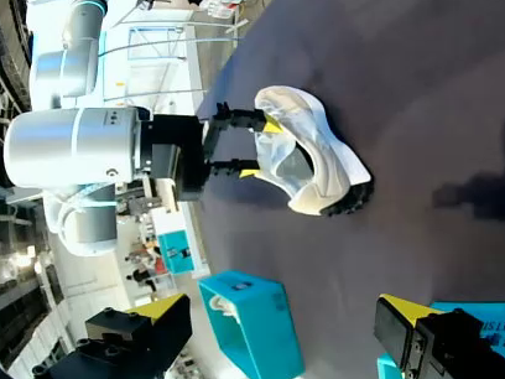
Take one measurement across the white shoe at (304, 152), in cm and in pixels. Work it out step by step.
True size ~ 13.0 cm
Edge pixels: (265, 180), (332, 133)
Size in pixels = sqrt((332 - 265)**2 + (180 - 133)**2) = 82 px
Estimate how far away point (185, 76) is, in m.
2.913
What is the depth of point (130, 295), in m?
6.154
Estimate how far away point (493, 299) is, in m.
0.235
